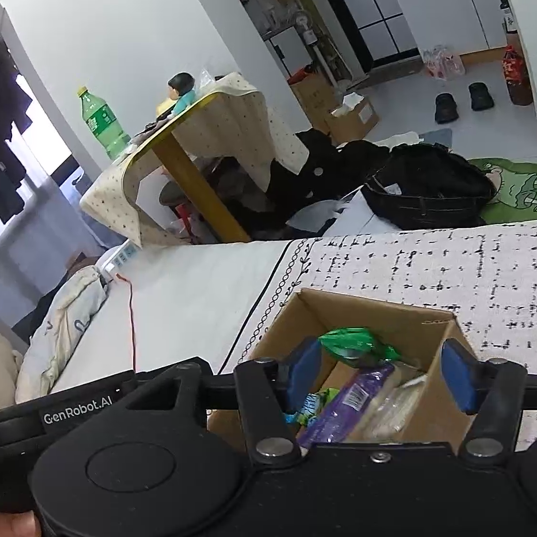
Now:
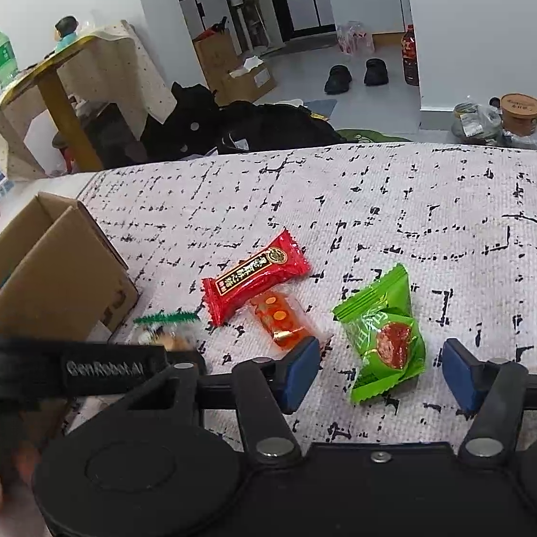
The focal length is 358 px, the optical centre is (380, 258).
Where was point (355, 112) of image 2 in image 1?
[474, 139]
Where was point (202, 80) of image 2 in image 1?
[309, 122]
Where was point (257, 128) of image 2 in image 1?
[403, 170]
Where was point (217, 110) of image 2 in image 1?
[337, 153]
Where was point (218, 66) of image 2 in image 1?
[319, 107]
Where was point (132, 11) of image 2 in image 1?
[221, 61]
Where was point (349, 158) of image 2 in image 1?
out of view
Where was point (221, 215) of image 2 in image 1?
[529, 294]
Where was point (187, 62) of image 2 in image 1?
[289, 106]
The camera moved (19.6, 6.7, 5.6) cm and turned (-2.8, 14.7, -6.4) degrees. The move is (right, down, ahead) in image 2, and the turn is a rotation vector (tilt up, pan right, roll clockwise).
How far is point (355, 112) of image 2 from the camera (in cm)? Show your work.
Match in image 1: (474, 139)
Lens distortion: too large to triangulate
Depth ≈ 143.3 cm
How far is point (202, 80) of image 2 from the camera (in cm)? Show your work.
Match in image 1: (309, 122)
Lens distortion: too large to triangulate
Depth ≈ 151.5 cm
